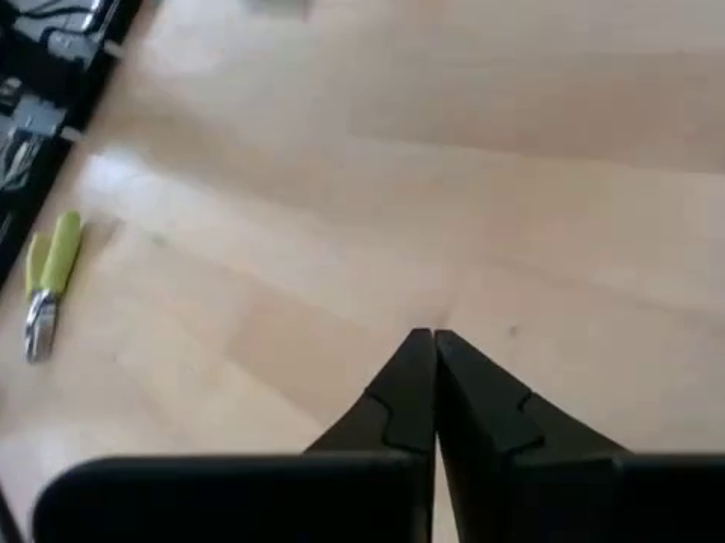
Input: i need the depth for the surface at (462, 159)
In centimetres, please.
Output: 22.3 cm.
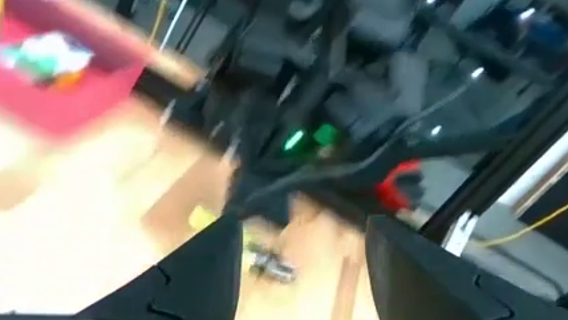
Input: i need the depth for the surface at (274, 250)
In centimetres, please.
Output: 52.0 cm.
